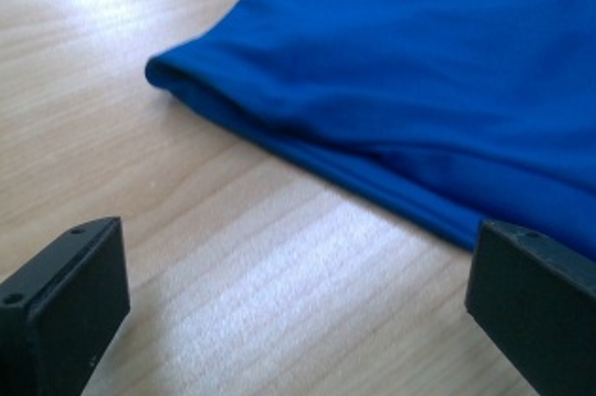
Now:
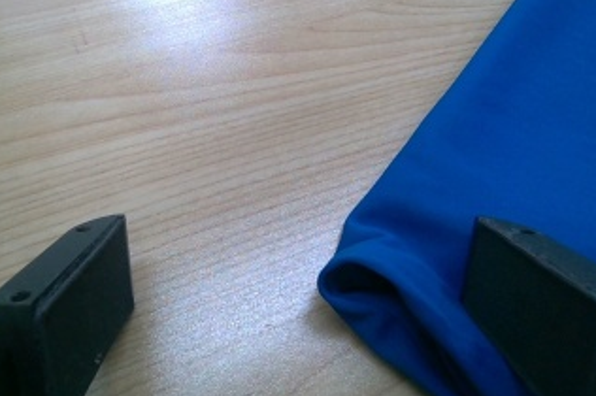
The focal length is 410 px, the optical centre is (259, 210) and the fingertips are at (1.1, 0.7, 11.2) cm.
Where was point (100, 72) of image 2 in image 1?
[26, 7]
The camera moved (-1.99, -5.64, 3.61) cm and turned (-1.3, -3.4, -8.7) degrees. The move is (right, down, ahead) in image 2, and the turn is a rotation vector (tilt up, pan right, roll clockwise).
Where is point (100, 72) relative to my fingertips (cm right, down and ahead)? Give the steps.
Same point in image 1: (26, 7)
Lens distortion: small
Without the rotation = (26, 7) rotated by (1.3, 3.4, 8.7) degrees = (88, -29)
Shift in y = -29 - 72 = -101 px
Pixels from centre = -29 - 210 = -239 px
Depth = (focal length * move down - pixels from centre * move ahead) / shift = (410 * (-5.64) - (-239) * 3.61) / (-101) = (-2312.4 - (-862.79)) / (-101) = -1449.61 / (-101) = 14.4 cm
Right of the camera = (x - centre x) * depth / focal length = (100 - 259) * 14.4 / 410 = -5.6 cm
Down from the camera = (y - centre y) * depth / focal length = (72 - 210) * 14.4 / 410 = -4.8 cm
Offset = (right, down, depth) - fingertips = (-5.6, -4.8, 14.4) - (1.1, 0.7, 11.2) = (-6.7, -5.5, 3.2) cm
Between the fingers? no
